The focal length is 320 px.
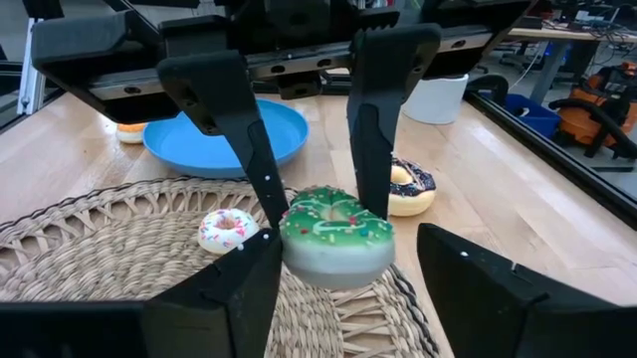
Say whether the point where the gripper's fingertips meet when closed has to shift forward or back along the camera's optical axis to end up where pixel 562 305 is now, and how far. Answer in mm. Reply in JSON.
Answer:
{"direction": "back", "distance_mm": 52}

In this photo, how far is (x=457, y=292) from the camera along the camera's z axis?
0.269 feet

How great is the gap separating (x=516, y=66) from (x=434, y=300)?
4.416 meters

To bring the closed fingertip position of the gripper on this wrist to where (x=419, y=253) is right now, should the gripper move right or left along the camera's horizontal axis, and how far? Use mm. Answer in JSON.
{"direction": "right", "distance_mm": 21}

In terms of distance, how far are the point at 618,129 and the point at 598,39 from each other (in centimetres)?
62.8

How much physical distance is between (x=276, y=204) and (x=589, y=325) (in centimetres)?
9.2

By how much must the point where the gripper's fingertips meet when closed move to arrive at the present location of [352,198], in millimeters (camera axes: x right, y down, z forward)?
(1, -13, 13)

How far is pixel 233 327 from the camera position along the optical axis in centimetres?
6.2

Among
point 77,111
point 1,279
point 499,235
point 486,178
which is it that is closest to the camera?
point 1,279

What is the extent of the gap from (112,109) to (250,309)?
0.409 ft

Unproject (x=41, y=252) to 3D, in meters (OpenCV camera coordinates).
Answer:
(-0.216, 0.052, 0.247)

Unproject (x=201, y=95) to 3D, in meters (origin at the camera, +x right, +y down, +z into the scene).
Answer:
(-0.042, -0.030, 0.111)

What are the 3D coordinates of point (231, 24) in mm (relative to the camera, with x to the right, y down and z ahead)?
(-34, -60, 120)

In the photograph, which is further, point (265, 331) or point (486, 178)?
point (486, 178)

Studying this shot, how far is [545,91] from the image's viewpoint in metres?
2.830

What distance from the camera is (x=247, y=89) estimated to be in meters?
0.112

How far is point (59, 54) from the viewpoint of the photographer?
10.5cm

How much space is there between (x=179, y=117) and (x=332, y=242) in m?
0.395

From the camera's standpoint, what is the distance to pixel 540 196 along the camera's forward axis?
14.77 inches

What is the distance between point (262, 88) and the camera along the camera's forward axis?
589 mm

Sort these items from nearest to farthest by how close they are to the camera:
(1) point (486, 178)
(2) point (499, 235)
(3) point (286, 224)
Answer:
(3) point (286, 224), (2) point (499, 235), (1) point (486, 178)

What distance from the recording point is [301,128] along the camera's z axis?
0.424 metres

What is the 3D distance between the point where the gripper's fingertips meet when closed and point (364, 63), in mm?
61

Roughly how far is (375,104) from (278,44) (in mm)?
48

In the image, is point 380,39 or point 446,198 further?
point 446,198

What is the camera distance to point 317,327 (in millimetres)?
215

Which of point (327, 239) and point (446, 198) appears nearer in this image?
point (327, 239)
